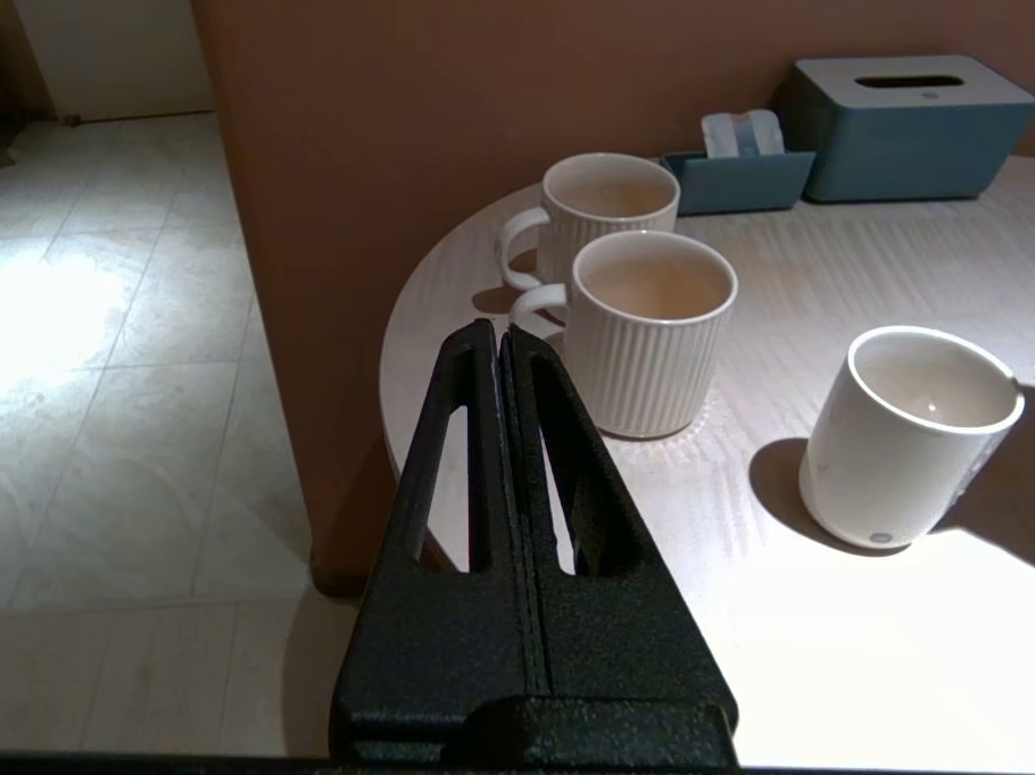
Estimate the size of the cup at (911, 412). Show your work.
True size: about 11.9 cm
Edges: (823, 528), (966, 341)
Size in the image = sqrt((966 - 823)^2 + (528 - 341)^2) = 235 px
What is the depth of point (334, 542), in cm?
114.9
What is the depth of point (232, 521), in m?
1.258
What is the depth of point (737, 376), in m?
0.499
